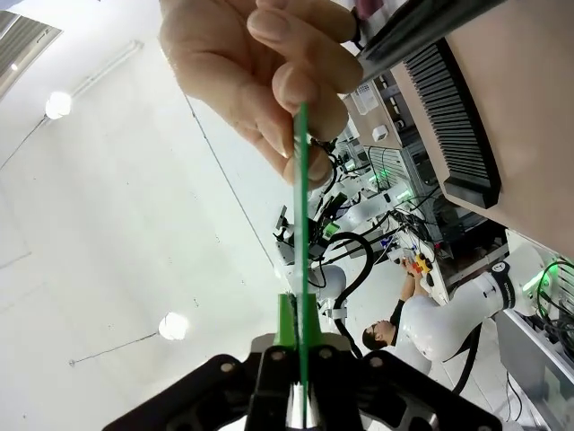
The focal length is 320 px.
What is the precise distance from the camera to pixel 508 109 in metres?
0.374

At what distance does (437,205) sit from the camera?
1752mm

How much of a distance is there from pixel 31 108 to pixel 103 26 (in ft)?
6.534

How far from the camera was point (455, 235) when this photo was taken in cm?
185.1

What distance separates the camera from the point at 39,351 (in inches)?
143.72

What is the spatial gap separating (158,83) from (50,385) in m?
5.106

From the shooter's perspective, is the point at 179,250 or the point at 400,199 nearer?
the point at 400,199

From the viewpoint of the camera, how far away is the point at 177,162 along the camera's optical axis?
16.234 ft

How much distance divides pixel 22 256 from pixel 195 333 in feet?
11.447

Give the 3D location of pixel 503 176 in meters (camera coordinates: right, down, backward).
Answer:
(0.379, -0.081, -0.475)

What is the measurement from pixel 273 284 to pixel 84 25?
5358 mm

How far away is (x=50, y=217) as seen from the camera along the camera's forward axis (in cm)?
475.3

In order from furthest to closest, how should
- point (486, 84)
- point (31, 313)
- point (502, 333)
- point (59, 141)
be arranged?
point (59, 141) > point (31, 313) > point (502, 333) > point (486, 84)

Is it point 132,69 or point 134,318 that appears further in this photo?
point 134,318

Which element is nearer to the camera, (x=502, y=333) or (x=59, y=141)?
(x=502, y=333)

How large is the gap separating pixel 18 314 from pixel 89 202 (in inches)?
91.23

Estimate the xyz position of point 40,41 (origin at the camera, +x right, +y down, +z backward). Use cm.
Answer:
(-392.6, -287.4, -342.4)

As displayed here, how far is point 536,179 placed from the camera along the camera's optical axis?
0.378 metres

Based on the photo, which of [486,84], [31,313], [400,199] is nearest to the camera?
[486,84]

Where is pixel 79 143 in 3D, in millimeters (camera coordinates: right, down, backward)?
(-3623, -1382, -4676)

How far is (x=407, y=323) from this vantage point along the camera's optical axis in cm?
75.4

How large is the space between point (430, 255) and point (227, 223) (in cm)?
389.8

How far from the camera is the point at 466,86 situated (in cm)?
45.5
